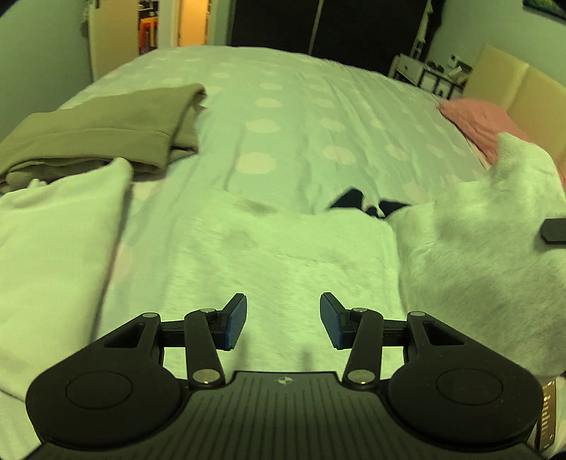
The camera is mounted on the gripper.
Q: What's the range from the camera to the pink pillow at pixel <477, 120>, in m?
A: 0.779
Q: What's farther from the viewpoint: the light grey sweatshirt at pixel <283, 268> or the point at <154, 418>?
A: light grey sweatshirt at pixel <283, 268>
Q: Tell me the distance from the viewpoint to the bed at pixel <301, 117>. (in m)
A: 0.602
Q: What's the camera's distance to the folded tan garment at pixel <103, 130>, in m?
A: 0.338
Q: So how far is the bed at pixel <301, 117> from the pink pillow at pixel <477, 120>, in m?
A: 0.775
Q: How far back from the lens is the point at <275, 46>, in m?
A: 1.754
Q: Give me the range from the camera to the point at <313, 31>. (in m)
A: 1.618
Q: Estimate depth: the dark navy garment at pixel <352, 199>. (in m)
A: 0.387
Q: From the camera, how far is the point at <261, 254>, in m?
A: 0.308
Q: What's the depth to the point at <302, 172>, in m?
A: 0.455
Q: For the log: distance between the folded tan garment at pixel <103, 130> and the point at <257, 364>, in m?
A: 0.422
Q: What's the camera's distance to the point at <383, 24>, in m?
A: 1.453
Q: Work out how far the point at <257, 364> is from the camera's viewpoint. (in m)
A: 0.239
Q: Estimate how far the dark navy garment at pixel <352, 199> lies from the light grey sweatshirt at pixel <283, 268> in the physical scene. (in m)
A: 0.162
